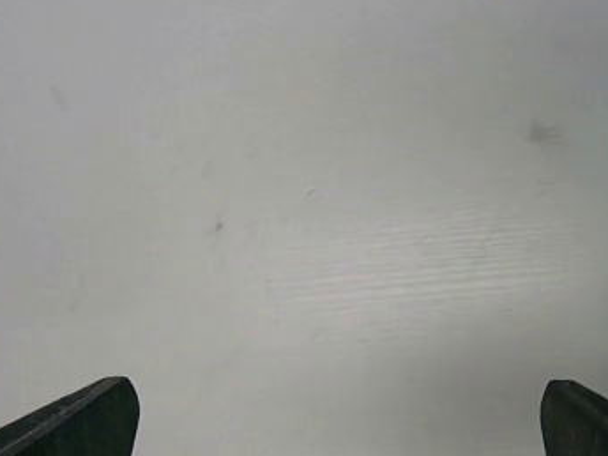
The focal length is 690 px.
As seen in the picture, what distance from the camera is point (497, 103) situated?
0.386 m

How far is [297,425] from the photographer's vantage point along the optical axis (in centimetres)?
39.5

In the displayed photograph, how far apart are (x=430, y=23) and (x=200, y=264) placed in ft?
0.630

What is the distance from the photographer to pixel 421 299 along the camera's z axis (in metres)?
0.385

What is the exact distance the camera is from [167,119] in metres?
0.437

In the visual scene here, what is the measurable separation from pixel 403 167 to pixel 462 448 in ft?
0.531

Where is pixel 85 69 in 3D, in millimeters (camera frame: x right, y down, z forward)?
(-134, -96, 455)

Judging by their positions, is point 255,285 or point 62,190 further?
point 62,190

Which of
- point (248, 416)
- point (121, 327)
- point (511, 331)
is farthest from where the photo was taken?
point (121, 327)

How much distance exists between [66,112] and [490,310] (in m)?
0.288

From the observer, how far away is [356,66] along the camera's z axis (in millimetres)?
410

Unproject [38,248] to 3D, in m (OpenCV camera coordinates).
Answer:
(-0.166, 0.014, 0.451)

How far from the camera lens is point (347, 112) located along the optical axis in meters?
0.408

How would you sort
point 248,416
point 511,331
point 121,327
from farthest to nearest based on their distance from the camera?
point 121,327
point 248,416
point 511,331

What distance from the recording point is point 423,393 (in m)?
0.378

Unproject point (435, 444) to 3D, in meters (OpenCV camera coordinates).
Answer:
(0.074, 0.122, 0.373)

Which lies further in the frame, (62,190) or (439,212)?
(62,190)

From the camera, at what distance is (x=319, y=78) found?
415 mm

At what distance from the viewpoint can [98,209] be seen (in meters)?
0.443

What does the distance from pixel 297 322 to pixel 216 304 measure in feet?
0.168

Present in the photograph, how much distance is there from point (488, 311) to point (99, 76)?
27.7 centimetres

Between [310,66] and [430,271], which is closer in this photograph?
[430,271]

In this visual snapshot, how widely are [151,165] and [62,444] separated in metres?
0.332
